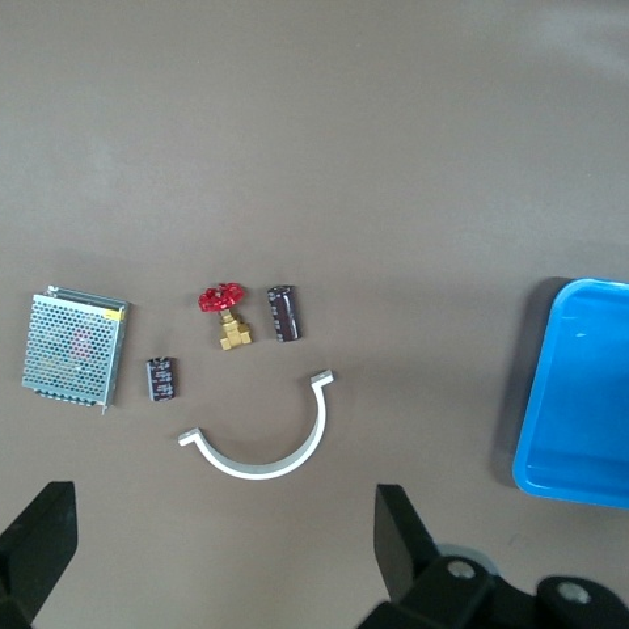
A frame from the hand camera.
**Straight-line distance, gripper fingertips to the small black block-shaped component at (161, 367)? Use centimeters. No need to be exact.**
44

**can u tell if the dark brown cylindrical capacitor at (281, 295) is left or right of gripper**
right

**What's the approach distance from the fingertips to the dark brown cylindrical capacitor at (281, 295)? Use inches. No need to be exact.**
16

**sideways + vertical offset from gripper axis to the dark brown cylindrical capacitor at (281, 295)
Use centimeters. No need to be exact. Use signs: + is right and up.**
[4, 5]

